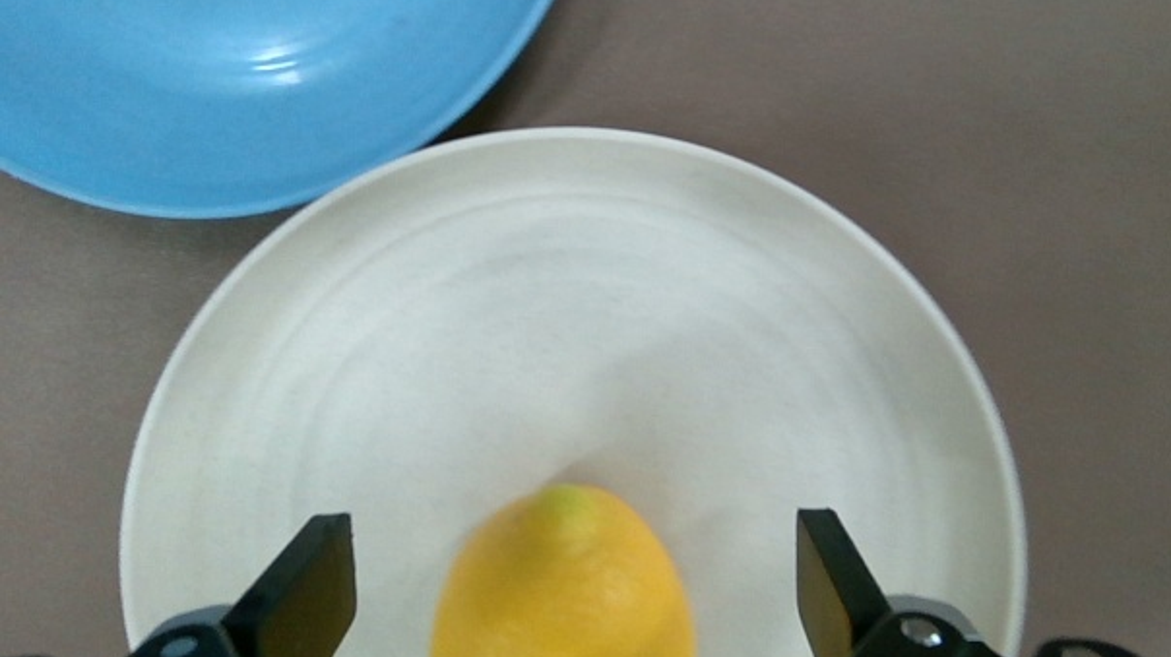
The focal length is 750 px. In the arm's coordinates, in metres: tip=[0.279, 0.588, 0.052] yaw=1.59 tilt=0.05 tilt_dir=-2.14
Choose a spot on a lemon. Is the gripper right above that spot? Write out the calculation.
Lemon: pixel (567, 603)
Where the gripper would land: (590, 455)
Error right in the image ≈ -0.002 m
Error up in the image ≈ -0.022 m
Image right, in the arm's axes = (cos(yaw), sin(yaw)) = (cos(1.59), sin(1.59)) = (-0.019, 1.000)
Image up, in the arm's axes = (-sin(yaw), cos(yaw)) = (-1.000, -0.019)
Move = error right × image right + error up × image up = -0.002 × (-0.019, 1.000) + (-0.022) × (-1.000, -0.019) = (0.022, -0.002) m
Target = tip + move = (0.279, 0.588) + (0.022, -0.002) = (0.301, 0.586) m
Length of the move = √(0.022² + (-0.002)²) = 0.022 m
Lined up (within 0.02 m)? 0.022 ≥ 0.02, so no
